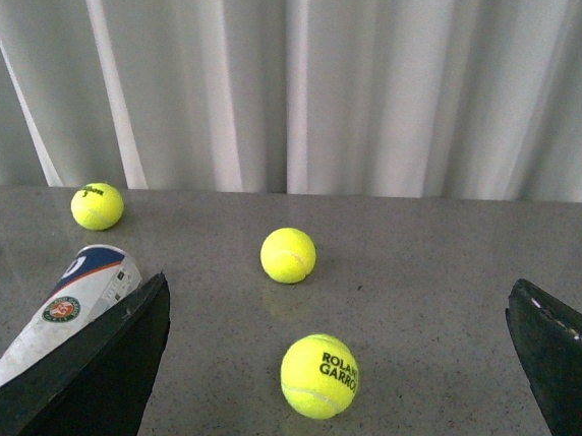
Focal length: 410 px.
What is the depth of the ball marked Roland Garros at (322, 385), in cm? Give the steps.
Physical size ≈ 6.7 cm
Endpoints: (302, 339), (336, 415)
Size in pixels = √((336 - 302)² + (415 - 339)²) = 83 px
Distance from the camera = focal length · physical size / size in pixels = 410 · 6.7 / 83 = 33.1 cm
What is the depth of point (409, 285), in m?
0.510
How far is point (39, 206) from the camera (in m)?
0.665
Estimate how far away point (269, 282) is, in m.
0.511
